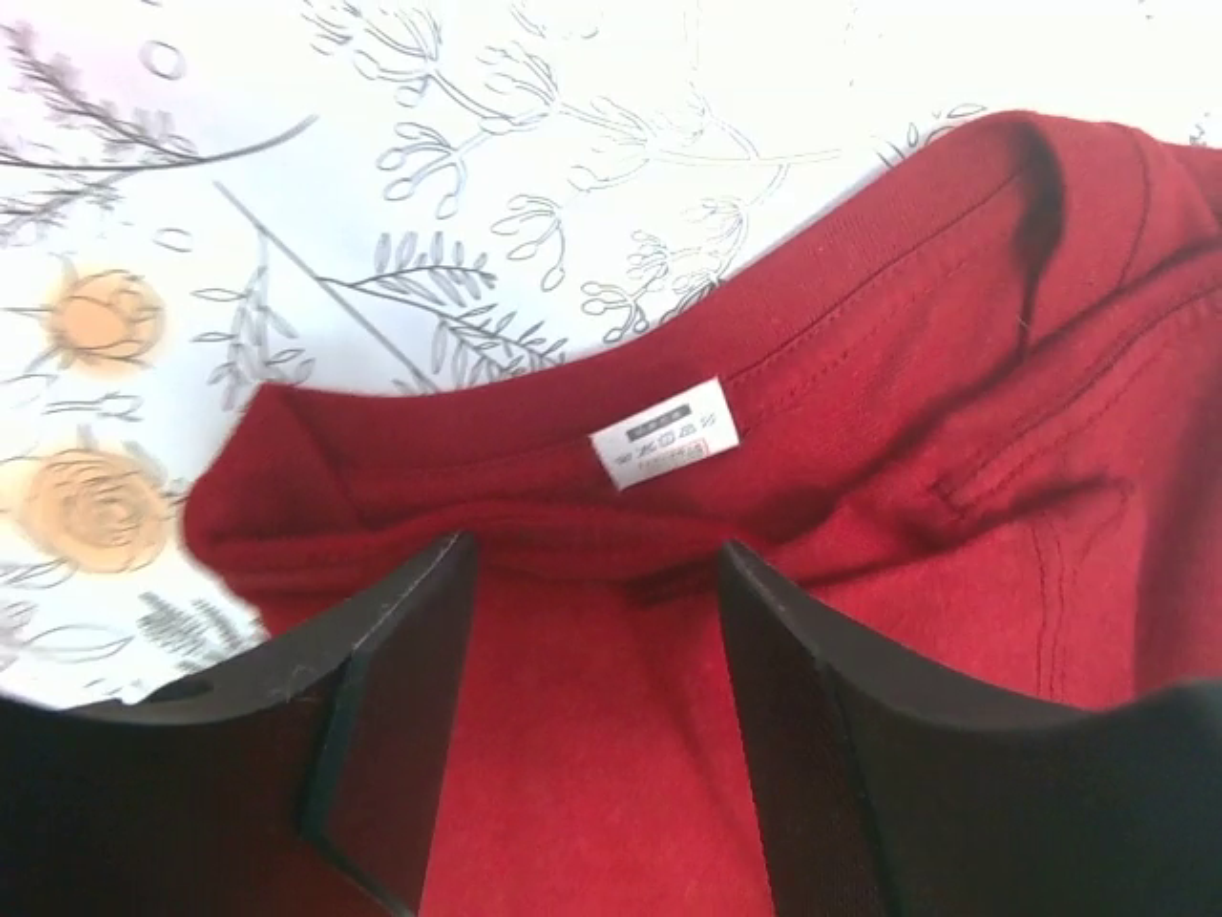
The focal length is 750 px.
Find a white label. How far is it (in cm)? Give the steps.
Location: (680, 430)
Opposite edges: (603, 467), (728, 410)
Size in the image = √((728 - 603)² + (467 - 410)²) = 137 px
True size ≈ 2.7 cm
Depth = focal length · true size / size in the image = 750 · 2.7 / 137 = 14.8 cm
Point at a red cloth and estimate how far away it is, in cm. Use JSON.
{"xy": [969, 371], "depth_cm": 15.7}
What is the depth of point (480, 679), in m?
0.163
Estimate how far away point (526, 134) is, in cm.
13.9
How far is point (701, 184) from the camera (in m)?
0.143
